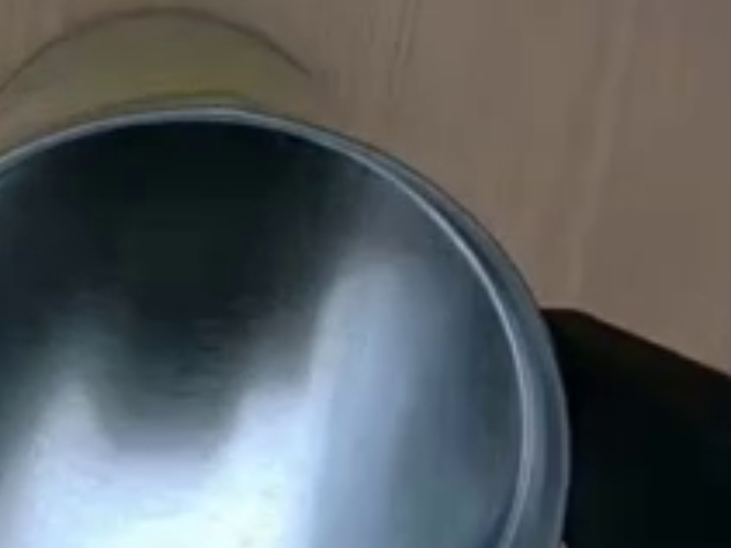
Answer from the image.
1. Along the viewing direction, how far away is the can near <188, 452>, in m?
0.11 meters
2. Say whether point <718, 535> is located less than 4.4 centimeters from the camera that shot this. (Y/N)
N
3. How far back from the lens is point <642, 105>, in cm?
37 centimeters
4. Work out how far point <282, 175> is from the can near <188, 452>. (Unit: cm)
3 centimeters
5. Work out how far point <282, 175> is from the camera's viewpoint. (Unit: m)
0.10 meters
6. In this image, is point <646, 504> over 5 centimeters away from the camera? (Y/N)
Y
